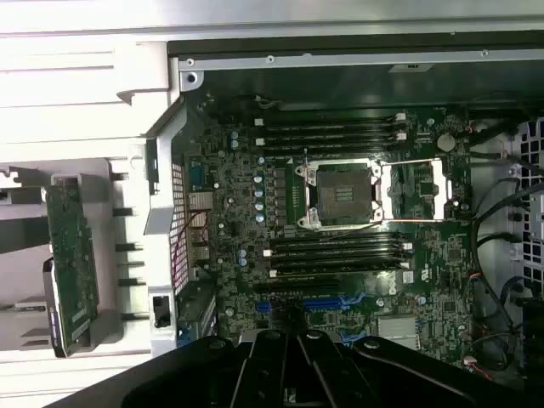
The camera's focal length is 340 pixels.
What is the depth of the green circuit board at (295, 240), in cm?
37.1
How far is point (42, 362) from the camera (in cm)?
37.7
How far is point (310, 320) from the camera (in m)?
0.364
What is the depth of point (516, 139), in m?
0.378
